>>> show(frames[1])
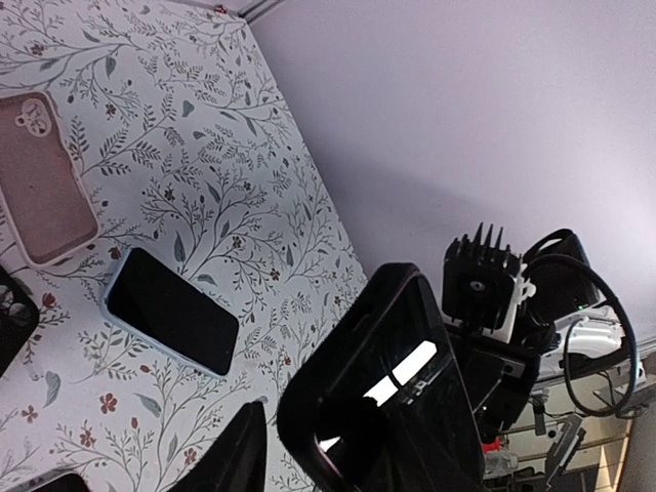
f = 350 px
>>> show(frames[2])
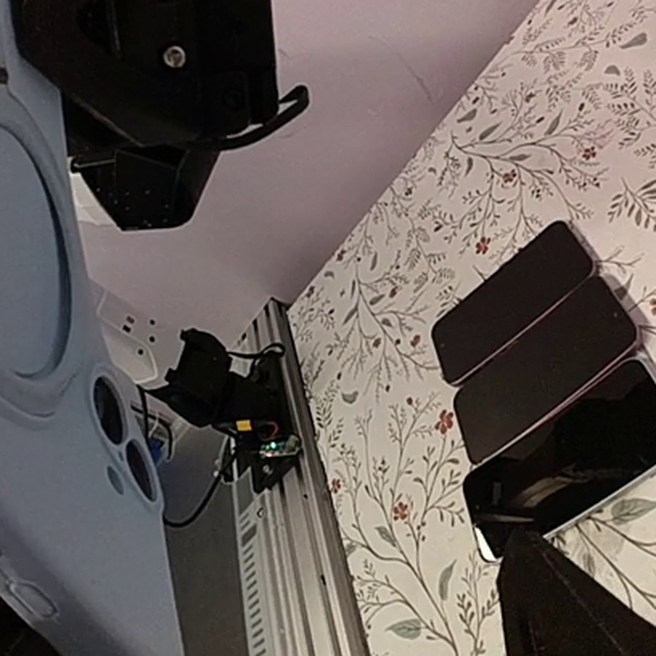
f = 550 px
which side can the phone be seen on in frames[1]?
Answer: left
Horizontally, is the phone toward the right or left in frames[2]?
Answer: right
